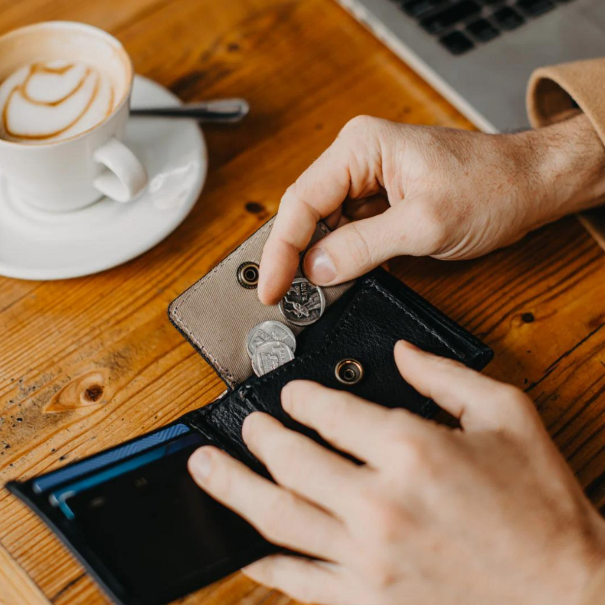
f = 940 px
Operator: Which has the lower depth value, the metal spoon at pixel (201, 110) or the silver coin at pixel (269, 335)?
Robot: the silver coin
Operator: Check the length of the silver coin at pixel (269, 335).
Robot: around 2.3 centimetres
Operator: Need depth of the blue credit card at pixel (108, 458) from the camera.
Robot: around 43.5 centimetres
